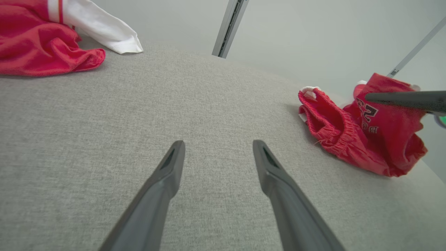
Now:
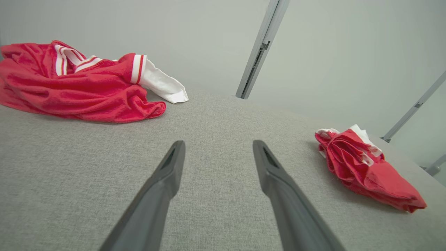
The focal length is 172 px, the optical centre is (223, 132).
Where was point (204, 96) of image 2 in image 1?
[166, 49]
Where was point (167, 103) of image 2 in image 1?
[110, 52]
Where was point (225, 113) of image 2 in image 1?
[192, 69]
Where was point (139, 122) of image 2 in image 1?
[65, 76]
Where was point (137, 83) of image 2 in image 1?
[61, 22]
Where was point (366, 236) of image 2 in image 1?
[344, 206]
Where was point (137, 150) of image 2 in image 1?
[55, 113]
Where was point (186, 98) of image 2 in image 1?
[140, 48]
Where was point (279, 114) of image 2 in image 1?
[257, 74]
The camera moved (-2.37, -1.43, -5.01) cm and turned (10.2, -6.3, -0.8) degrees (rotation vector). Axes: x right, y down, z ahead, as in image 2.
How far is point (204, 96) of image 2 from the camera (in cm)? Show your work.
Same point in image 1: (166, 49)
Lens distortion: small
Corrected for the turn = (166, 49) rotated by (-10.2, 6.3, 0.8) degrees = (190, 85)
Shift in x = 190 − 204 = -14 px
Pixels from centre = 190 − 223 = -33 px
Depth = (focal length × move right − pixels from centre × move ahead) ÷ shift = (172 × (-2.37) − (-33) × (-5.01)) ÷ (-14) = (-407.64 − 165.33) ÷ (-14) = -572.97 ÷ (-14) = 40.9 cm
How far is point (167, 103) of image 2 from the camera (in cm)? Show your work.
Same point in image 1: (110, 52)
Lens distortion: small
Corrected for the turn = (110, 52) rotated by (-10.2, 6.3, 0.8) degrees = (142, 89)
Shift in x = 142 − 167 = -25 px
Pixels from centre = 142 − 223 = -81 px
Depth = (focal length × move right − pixels from centre × move ahead) ÷ shift = (172 × (-2.37) − (-81) × (-5.01)) ÷ (-25) = (-407.64 − 405.81) ÷ (-25) = -813.45 ÷ (-25) = 32.5 cm
